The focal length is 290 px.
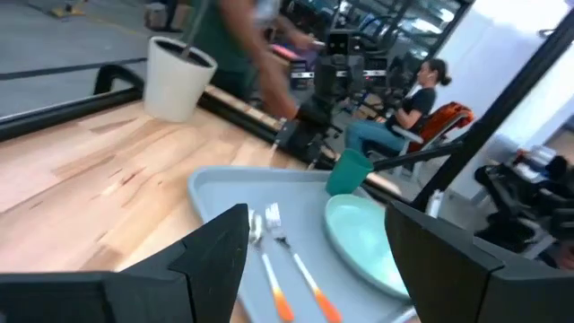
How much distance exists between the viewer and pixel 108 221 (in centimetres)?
35.7

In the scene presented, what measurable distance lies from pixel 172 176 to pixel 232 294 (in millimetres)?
435

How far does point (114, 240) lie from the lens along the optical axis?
34.0cm

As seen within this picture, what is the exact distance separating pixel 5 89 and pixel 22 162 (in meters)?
2.20

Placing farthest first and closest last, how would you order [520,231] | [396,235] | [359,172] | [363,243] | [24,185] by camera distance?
[520,231] > [359,172] > [363,243] > [24,185] > [396,235]

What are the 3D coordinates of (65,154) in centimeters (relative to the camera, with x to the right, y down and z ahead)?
(-32.2, -1.4, 41.1)

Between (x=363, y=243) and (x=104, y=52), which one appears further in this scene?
(x=104, y=52)

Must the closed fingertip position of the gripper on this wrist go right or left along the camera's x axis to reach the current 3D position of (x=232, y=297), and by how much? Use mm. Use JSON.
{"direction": "left", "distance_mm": 27}

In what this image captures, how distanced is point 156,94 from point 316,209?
1.328 ft

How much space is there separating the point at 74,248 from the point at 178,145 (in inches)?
11.33

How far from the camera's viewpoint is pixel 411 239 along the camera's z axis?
0.09 metres

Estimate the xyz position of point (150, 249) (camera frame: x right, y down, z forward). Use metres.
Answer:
(-0.170, 0.104, 0.351)

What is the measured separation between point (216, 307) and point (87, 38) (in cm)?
411.0

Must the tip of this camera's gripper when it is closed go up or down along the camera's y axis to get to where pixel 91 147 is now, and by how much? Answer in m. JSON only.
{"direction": "up", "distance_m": 0.046}

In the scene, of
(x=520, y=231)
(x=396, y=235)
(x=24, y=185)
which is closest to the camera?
(x=396, y=235)

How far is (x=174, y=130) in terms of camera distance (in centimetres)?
60.6

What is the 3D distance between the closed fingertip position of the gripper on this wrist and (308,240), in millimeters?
416

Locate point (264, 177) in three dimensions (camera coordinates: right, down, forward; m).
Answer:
(-0.053, 0.026, 0.600)

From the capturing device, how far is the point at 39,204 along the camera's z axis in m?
0.33

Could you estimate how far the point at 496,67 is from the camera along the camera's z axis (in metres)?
4.14

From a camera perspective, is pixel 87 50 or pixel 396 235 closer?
pixel 396 235

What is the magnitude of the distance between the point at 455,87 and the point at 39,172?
4.98 metres

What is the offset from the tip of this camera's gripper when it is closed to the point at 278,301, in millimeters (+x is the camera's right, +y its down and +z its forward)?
(-25, 156, 262)

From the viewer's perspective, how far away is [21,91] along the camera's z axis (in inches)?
76.41

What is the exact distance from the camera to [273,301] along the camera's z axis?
1.214 feet

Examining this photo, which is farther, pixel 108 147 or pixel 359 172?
pixel 359 172

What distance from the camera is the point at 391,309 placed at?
0.46 m
